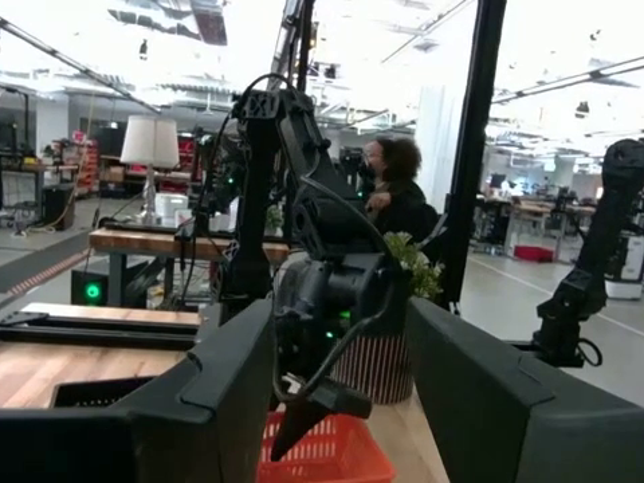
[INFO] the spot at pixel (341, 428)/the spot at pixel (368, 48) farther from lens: the spot at pixel (368, 48)
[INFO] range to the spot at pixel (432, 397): 8.9 centimetres
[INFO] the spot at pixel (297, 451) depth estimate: 46.1 centimetres
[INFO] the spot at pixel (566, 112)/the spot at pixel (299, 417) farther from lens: the spot at pixel (566, 112)
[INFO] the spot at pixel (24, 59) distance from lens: 475.1 centimetres
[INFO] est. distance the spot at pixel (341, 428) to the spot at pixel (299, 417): 8.4 centimetres
